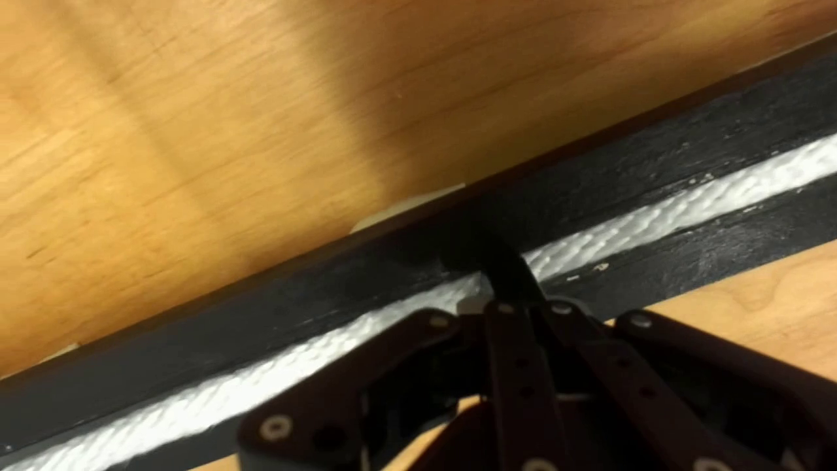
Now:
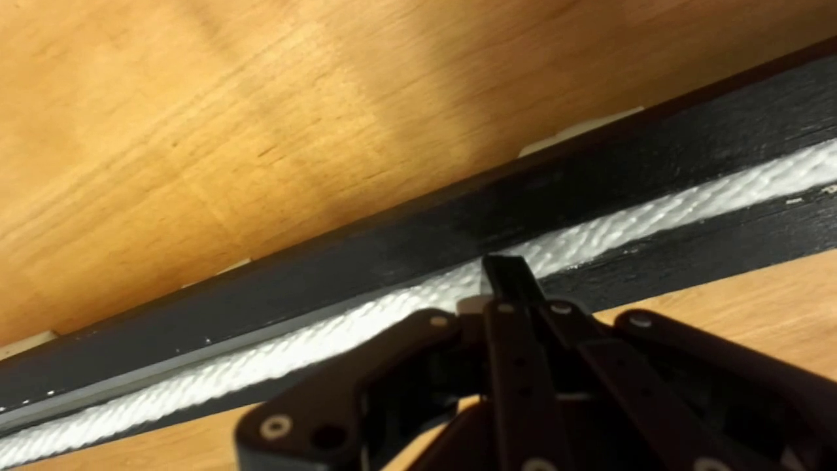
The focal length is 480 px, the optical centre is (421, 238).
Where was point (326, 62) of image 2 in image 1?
[87, 167]
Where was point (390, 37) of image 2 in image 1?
[149, 145]
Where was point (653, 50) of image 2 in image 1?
[398, 160]
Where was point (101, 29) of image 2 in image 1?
out of view
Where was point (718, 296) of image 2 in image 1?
hidden
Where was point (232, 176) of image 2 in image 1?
[0, 279]
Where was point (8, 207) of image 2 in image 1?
out of view
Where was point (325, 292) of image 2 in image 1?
[72, 409]
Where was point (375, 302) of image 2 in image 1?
[126, 417]
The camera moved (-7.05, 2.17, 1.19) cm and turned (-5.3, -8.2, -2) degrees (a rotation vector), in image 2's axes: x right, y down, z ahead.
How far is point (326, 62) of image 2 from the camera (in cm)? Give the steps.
Match in image 1: (87, 167)
Lens distortion: small
With the camera's turn undone = (87, 167) rotated by (5.3, 8.2, 2) degrees = (179, 119)
Shift in x = 179 − 326 = -147 px
Pixels from centre = 179 − 421 = -242 px
Depth = (focal length × move right − pixels from centre × move ahead) ÷ shift = (480 × (-7.05) − (-242) × 1.19) ÷ (-147) = (-3384 − (-287.98)) ÷ (-147) = -3096.02 ÷ (-147) = 21.1 cm
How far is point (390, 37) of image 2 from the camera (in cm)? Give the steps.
Match in image 1: (149, 145)
Lens distortion: small
With the camera's turn undone = (149, 145) rotated by (5.3, 8.2, 2) degrees = (233, 98)
Shift in x = 233 − 390 = -157 px
Pixels from centre = 233 − 421 = -188 px
Depth = (focal length × move right − pixels from centre × move ahead) ÷ shift = (480 × (-7.05) − (-188) × 1.19) ÷ (-157) = (-3384 − (-223.72)) ÷ (-157) = -3160.28 ÷ (-157) = 20.1 cm
